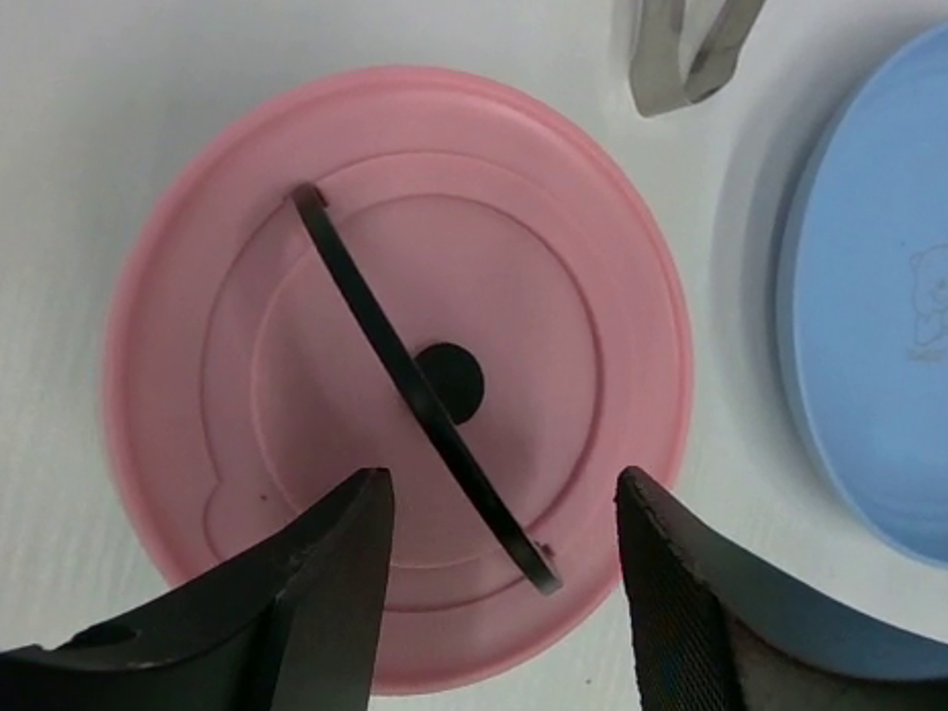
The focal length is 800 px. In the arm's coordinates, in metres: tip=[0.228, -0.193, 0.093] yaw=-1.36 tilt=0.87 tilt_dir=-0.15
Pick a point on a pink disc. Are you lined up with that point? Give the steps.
Pink disc: pixel (495, 231)
Where the gripper would land if it went straight down: (476, 478)
Gap right in the image ≈ 0.003 m
Gap up in the image ≈ 0.048 m
Image right, in the arm's axes = (cos(yaw), sin(yaw)) = (cos(-1.36), sin(-1.36)) = (0.209, -0.978)
Image up, in the arm's axes = (-sin(yaw), cos(yaw)) = (0.978, 0.209)
Move = gap right * image right + gap up * image up = 0.003 * (0.209, -0.978) + 0.048 * (0.978, 0.209) = (0.048, 0.007) m
Goal = tip + move = (0.228, -0.193) + (0.048, 0.007) = (0.276, -0.186) m
Length of the move = sqrt(0.048^2 + 0.007^2) = 0.049 m
Lined up (within 0.02 m)? 0.049 >= 0.02, so no
